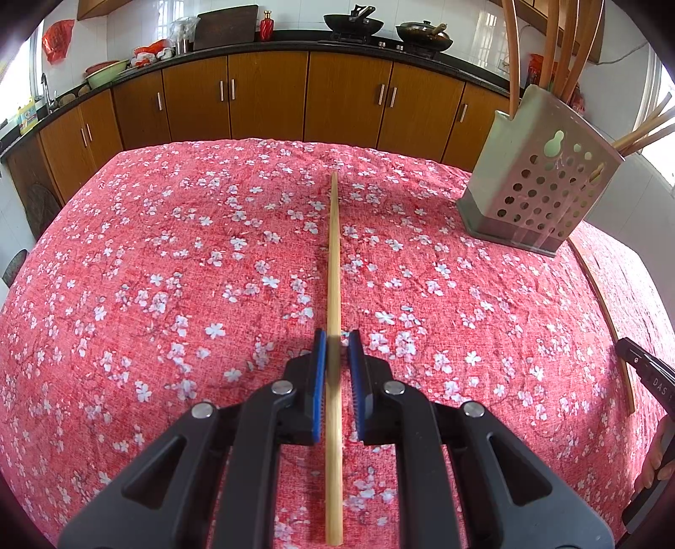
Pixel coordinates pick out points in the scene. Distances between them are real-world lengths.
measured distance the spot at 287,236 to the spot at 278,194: 2 in
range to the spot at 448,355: 5 in
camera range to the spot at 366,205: 8 in
